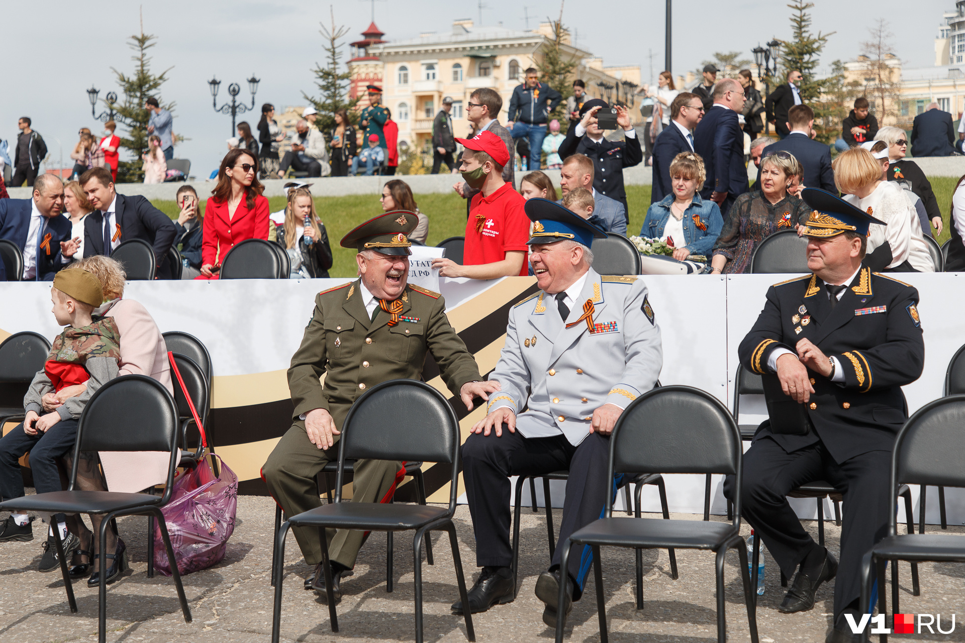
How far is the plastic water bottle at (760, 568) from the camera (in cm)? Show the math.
Edges: (754, 535), (759, 595)
Actual size ≈ 26.7 cm
Apparent size = √((759 − 754)² + (595 − 535)²) = 60 px
Focal length ≈ 990 px
Depth = focal length × actual size ÷ apparent size = 990 × 26.7 ÷ 60 = 440.6 cm
